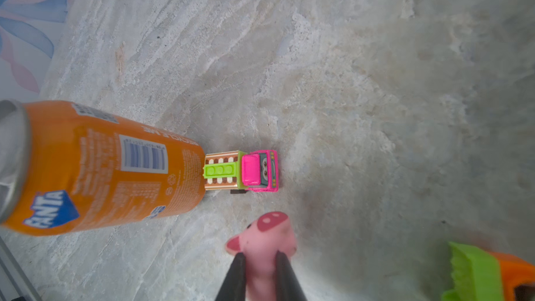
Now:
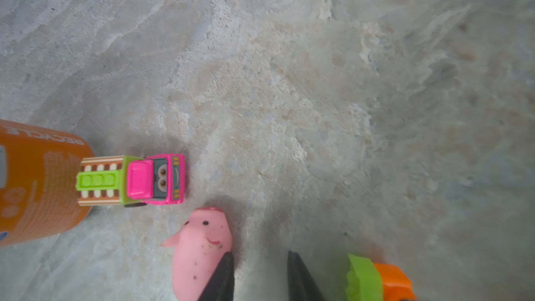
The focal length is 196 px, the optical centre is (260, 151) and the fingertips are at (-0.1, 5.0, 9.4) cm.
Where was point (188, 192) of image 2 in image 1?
[281, 182]
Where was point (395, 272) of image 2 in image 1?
[514, 257]
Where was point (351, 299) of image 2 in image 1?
[459, 282]
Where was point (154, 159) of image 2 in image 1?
[259, 153]
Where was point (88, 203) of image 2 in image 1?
[212, 188]
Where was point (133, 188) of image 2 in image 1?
[246, 176]
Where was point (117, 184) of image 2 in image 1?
[235, 173]
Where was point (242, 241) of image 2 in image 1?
[333, 226]
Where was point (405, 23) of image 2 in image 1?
[504, 7]
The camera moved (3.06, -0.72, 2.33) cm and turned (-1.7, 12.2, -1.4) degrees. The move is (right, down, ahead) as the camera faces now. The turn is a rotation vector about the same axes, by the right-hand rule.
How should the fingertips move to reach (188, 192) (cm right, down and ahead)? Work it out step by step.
Match in image 1: (281, 182)
Lens distortion: small
Without the rotation = (281, 182) rotated by (1.7, -12.2, 1.4) degrees = (238, 176)
Parallax in x = 238 − 188 = 50 px
Pixels from centre = 238 − 260 = -22 px
Depth = (focal length × move right − pixels from centre × move ahead) / parallax = (196 × 3.06 − (-22) × 2.33) / 50 = (599.76 − (-51.26)) / 50 = 651.02 / 50 = 13.0 cm
Right of the camera = (x − centre x) × depth / focal length = (188 − 260) × 13.0 / 196 = -4.8 cm
Down from the camera = (y − centre y) × depth / focal length = (192 − 151) × 13.0 / 196 = 2.7 cm
Offset = (right, down, depth) − fingertips = (-4.8, 2.7, 13.0) − (-0.1, 5.0, 9.4) = (-4.7, -2.3, 3.6) cm
Between the fingers? no
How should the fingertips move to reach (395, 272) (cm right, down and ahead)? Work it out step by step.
Match in image 1: (514, 257)
Lens distortion: small
Without the rotation = (514, 257) rotated by (1.7, -12.2, 1.4) degrees = (421, 234)
Parallax in y = 234 − 272 = -38 px
Pixels from centre = 234 − 151 = 83 px
Depth = (focal length × move down − pixels from centre × move ahead) / parallax = (196 × (-0.72) − 83 × 2.33) / (-38) = (-141.12 − 193.39) / (-38) = -334.51 / (-38) = 8.8 cm
Right of the camera ≈ 6.1 cm
Down from the camera ≈ 5.1 cm
Offset = (right, down, depth) − fingertips = (6.1, 5.1, 8.8) − (-0.1, 5.0, 9.4) = (6.2, 0.1, -0.6) cm
Between the fingers? no
